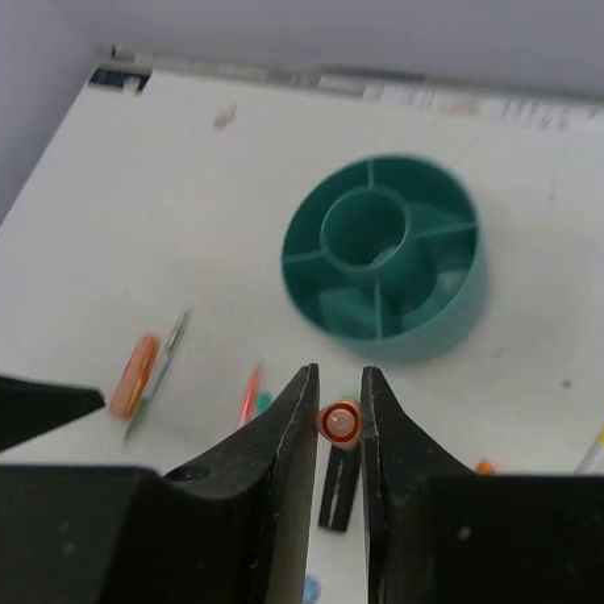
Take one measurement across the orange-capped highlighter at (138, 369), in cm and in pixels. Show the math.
Physical size ~ 8.6 cm
Opposite edges: (117, 417), (154, 336)
Size in pixels = sqrt((154 - 117)**2 + (417 - 336)**2) = 89 px
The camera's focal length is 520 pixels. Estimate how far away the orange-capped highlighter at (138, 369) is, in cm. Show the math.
Distance from the camera = focal length * physical size / size in pixels = 520 * 8.6 / 89 = 50.2 cm
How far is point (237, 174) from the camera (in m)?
0.56
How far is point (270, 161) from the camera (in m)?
0.55
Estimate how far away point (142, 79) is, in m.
0.67
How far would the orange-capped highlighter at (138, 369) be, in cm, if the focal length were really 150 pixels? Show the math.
Distance from the camera = focal length * physical size / size in pixels = 150 * 8.6 / 89 = 14.5 cm
